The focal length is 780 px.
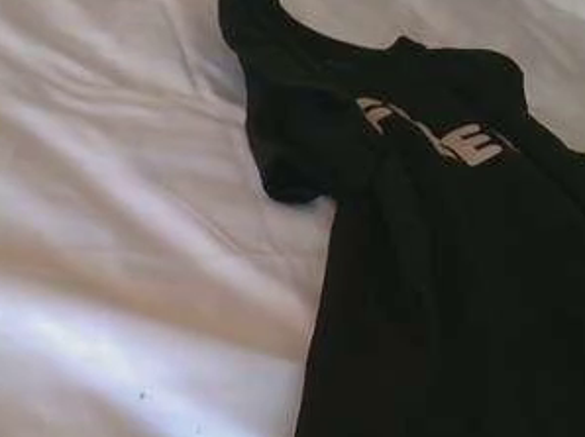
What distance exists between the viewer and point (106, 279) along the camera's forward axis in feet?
1.23

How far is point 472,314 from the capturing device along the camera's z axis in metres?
0.42

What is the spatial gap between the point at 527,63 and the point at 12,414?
87.4 centimetres

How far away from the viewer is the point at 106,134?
0.50 meters

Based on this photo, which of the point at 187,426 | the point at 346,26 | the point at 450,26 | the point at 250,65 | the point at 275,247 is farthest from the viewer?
the point at 450,26

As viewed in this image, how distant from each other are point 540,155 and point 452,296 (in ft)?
1.03

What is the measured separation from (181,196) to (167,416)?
17.3 cm

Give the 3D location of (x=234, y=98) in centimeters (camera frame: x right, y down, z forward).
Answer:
(-4.6, -9.2, 61.3)

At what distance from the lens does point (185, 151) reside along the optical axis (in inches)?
19.92

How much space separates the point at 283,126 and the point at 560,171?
0.28 metres

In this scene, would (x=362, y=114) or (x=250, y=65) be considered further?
(x=250, y=65)

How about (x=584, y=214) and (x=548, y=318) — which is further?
(x=584, y=214)

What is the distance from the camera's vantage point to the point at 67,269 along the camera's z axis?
37.2 cm

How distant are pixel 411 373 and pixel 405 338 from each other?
0.02 meters

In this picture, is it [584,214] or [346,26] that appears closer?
[584,214]

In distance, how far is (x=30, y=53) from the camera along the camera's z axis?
58.3 centimetres

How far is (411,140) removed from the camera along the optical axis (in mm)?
618

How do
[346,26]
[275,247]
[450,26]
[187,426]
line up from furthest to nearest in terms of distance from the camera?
1. [450,26]
2. [346,26]
3. [275,247]
4. [187,426]

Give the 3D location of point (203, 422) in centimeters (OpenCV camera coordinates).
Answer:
(-3.7, 8.6, 31.7)

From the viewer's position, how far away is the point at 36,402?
297mm

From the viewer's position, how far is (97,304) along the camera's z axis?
35.3cm

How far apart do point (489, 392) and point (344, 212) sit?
0.15 metres

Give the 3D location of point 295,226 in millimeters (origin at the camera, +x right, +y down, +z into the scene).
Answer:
(1, 5, 465)
